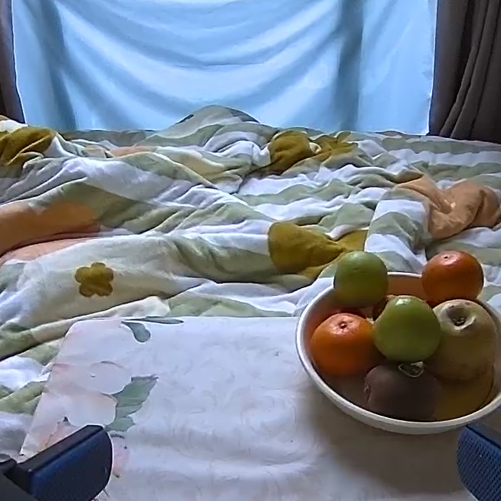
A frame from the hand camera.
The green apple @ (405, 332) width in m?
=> I'd put it at 0.054 metres.
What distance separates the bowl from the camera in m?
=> Estimated at 0.431 metres.
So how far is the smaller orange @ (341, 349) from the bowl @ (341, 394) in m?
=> 0.037 metres
